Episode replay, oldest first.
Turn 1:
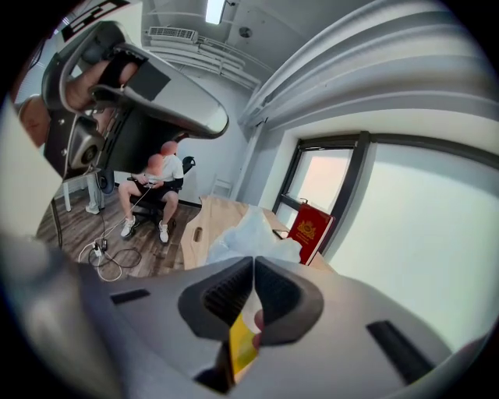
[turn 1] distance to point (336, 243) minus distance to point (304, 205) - 31.9 cm
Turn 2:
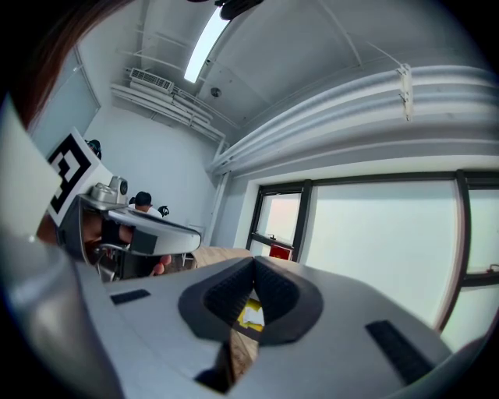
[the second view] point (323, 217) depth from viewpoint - 119.7 cm
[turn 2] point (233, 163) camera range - 192.8 cm
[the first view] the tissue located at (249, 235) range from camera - 12.5 cm
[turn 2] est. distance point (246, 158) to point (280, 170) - 53.6 cm
